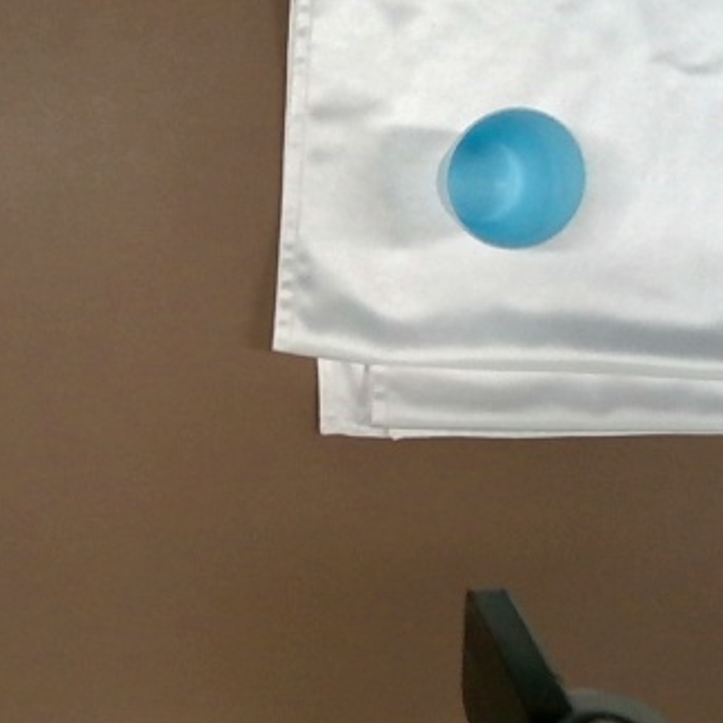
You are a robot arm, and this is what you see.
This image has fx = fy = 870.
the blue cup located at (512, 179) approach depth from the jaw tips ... 30 cm
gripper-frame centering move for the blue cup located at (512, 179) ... 14 cm right / 10 cm up
